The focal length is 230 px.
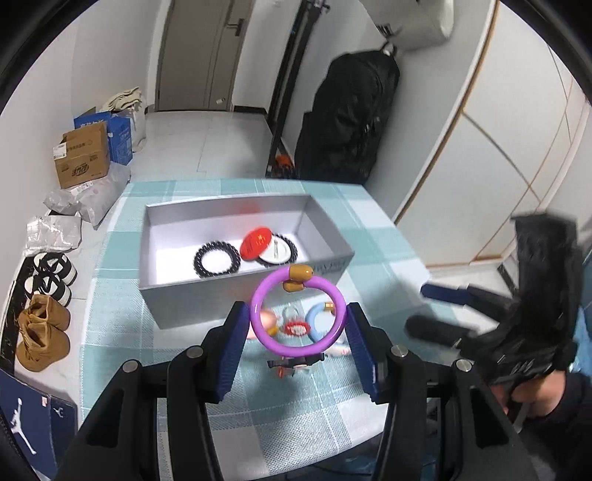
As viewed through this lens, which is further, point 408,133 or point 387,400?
point 408,133

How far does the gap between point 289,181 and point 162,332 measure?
0.317 meters

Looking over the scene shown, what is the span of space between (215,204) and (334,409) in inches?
8.67

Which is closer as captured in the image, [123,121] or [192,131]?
[123,121]

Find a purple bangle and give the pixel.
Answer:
(261, 296)

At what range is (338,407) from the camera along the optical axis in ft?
0.522

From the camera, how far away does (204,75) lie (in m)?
1.634

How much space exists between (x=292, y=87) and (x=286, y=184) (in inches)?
29.86

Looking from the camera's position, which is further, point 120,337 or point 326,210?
point 326,210

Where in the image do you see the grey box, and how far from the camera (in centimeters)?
[207, 296], 15.9 centimeters

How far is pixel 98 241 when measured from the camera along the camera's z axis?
643 mm

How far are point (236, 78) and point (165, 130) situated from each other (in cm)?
97.2

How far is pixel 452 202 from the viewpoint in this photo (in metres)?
0.553

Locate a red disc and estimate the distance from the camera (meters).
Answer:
[256,242], 0.242 meters

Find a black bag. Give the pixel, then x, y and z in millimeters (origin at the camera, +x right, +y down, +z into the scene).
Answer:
(348,118), at (126, -316, 464)

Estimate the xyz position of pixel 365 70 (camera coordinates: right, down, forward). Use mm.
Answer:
(163, -424, 388)

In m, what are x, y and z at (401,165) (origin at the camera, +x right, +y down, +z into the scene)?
(0.263, -0.215, 0.495)

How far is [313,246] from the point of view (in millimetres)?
264

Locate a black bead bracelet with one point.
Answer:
(217, 258)

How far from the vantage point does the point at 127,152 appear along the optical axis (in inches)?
37.47

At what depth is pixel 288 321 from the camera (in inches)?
8.26

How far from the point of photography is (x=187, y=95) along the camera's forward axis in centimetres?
174.7
